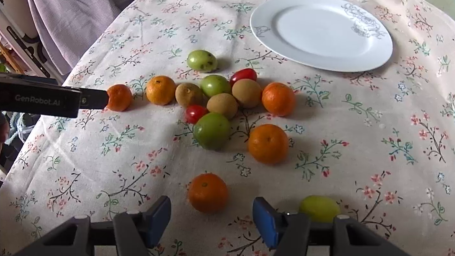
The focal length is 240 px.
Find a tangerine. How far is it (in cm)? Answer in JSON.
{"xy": [268, 141], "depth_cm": 18.1}
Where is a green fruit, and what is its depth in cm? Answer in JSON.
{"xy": [211, 131], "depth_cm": 20.1}
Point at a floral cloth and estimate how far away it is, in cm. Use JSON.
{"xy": [380, 141], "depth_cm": 17.9}
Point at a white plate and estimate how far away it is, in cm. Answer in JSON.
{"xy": [320, 31], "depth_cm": 27.6}
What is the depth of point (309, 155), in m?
0.19
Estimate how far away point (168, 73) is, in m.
0.29
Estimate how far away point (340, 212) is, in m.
0.15
